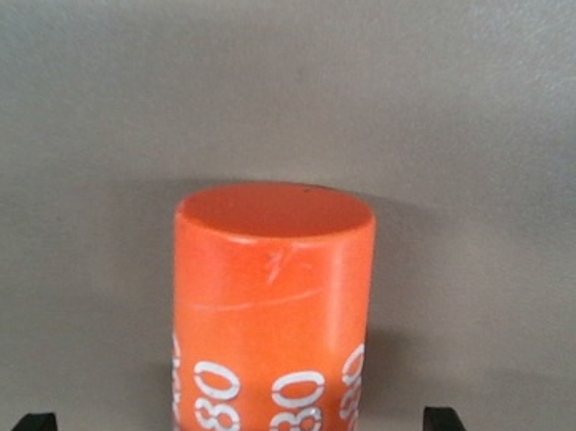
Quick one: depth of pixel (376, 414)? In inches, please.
7.1 inches
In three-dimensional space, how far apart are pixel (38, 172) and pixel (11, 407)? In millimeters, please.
75 millimeters
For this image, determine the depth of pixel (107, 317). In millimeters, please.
177 millimeters
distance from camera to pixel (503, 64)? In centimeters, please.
15.1 centimeters
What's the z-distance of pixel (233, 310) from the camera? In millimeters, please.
132 millimeters
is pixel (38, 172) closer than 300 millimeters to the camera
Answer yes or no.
yes
